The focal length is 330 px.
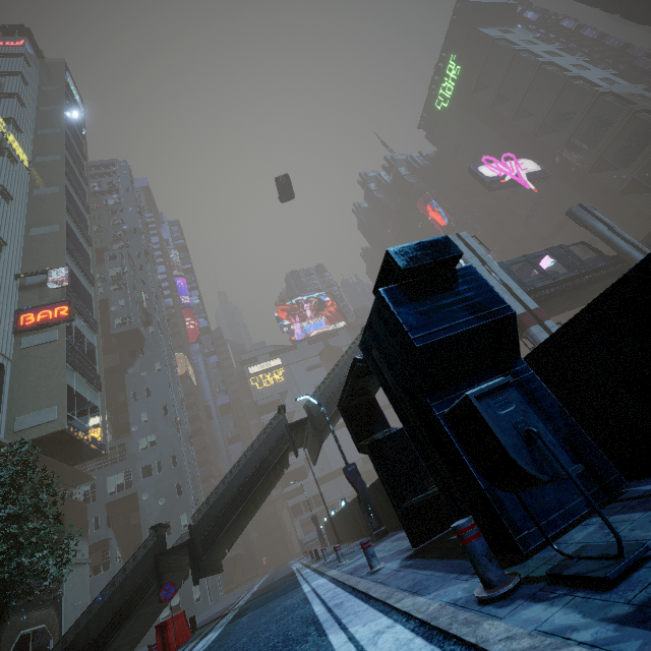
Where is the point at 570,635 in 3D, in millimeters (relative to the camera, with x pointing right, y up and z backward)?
(1461, -1849, -1943)

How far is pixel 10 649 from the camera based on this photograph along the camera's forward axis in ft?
49.3

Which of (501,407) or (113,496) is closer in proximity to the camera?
(501,407)

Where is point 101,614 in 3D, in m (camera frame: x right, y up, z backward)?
(-8.58, -11.07, -12.45)

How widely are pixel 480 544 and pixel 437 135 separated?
9291 centimetres

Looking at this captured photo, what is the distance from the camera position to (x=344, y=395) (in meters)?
8.83

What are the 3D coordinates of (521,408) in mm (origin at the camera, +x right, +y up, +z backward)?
(1742, -738, -2896)

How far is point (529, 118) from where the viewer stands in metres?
58.2

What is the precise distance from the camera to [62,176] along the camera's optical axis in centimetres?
3281

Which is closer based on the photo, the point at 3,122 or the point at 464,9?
the point at 3,122

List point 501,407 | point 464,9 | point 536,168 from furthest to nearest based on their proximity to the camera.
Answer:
point 464,9 > point 536,168 > point 501,407

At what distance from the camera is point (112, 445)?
1379 inches

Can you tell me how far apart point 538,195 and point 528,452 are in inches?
2899

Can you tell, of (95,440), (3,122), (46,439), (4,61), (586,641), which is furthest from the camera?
(4,61)

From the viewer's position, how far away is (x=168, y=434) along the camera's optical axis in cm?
3619

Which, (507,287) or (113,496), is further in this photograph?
(113,496)

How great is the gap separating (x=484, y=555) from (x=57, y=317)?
29.2m

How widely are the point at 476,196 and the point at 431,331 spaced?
292ft

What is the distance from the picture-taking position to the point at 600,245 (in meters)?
53.5

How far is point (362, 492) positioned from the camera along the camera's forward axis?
13898 millimetres

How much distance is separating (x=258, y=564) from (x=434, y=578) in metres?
71.8

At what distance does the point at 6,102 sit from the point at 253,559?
243ft

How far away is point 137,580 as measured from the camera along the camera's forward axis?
1314 cm
